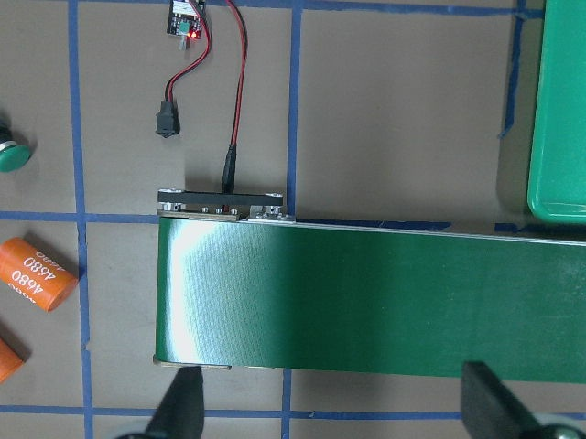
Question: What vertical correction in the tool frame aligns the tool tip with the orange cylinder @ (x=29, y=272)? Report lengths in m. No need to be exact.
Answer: In gripper coordinates, the vertical correction needed to align with the orange cylinder @ (x=29, y=272) is 0.03 metres down.

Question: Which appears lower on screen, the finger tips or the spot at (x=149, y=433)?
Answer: In the shot, the spot at (x=149, y=433) appears lower than the finger tips.

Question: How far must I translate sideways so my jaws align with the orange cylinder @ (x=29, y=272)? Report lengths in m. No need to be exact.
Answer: With respect to the gripper tips, the lateral displacement of the orange cylinder @ (x=29, y=272) is 0.30 metres left.

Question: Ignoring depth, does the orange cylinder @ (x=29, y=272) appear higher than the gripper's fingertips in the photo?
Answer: Yes.

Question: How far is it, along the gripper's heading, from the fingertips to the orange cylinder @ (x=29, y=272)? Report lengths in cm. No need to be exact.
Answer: Projected onto the approach axis, the distance from the fingertips to the orange cylinder @ (x=29, y=272) comes to 29 centimetres.

